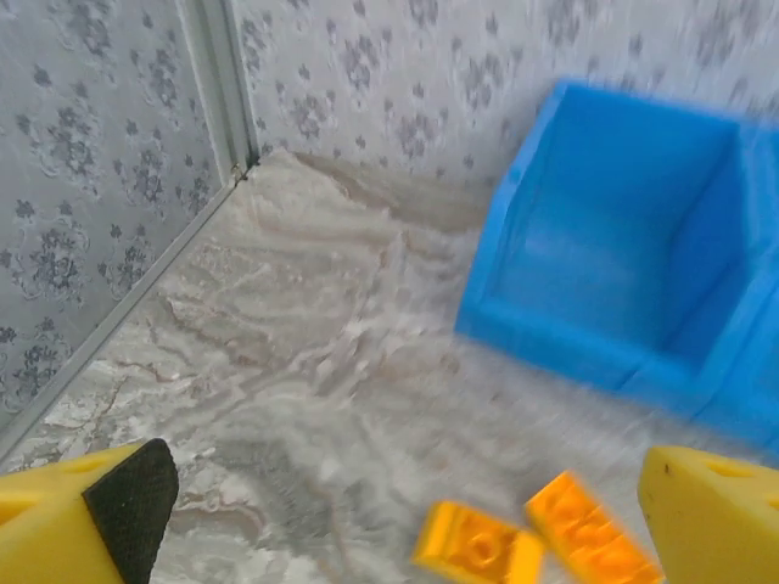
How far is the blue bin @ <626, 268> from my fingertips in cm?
Close to 37.5cm.
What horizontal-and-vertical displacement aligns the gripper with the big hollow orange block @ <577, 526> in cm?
Go 9.2cm right and 14.5cm down.
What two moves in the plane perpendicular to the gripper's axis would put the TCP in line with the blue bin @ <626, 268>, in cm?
Move the gripper 19.3cm right and 8.5cm down.
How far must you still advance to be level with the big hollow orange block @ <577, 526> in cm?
It's 10.3cm.
